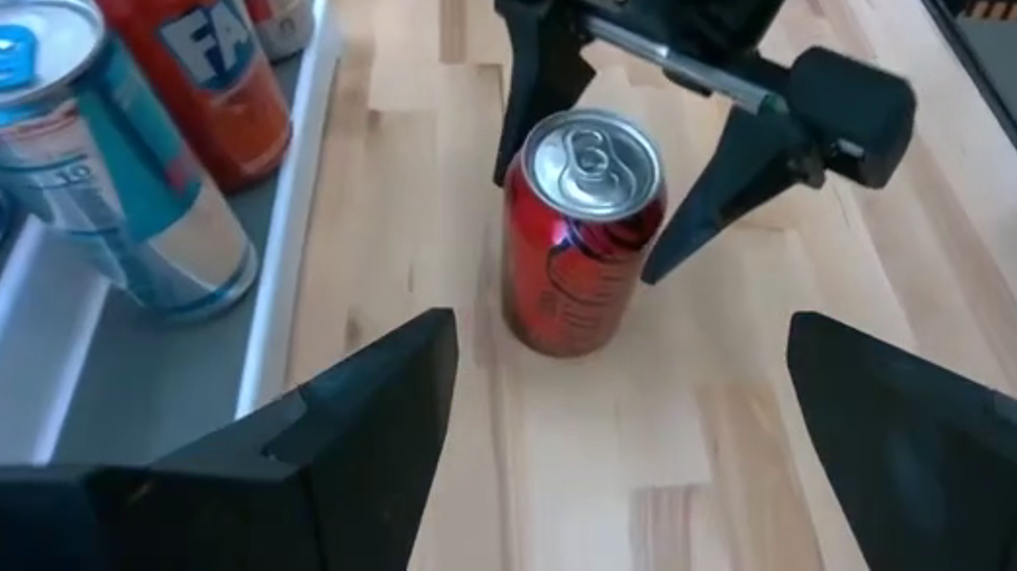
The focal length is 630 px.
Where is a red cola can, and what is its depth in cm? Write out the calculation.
Pixel: (586, 183)
Edge pixels: (503, 231), (655, 234)
Size in the image = √((655 - 503)² + (234 - 231)²) = 152 px
Real size ≈ 6.0 cm
Distance from the camera = focal length · real size / size in the image = 630 · 6.0 / 152 = 24.9 cm
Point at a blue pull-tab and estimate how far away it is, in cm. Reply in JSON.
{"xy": [2, 55], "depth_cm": 17.2}
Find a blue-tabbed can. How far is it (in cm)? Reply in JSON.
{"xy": [53, 117], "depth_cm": 17.1}
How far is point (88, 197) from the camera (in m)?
0.19
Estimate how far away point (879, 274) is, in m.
0.37
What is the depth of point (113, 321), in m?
0.27
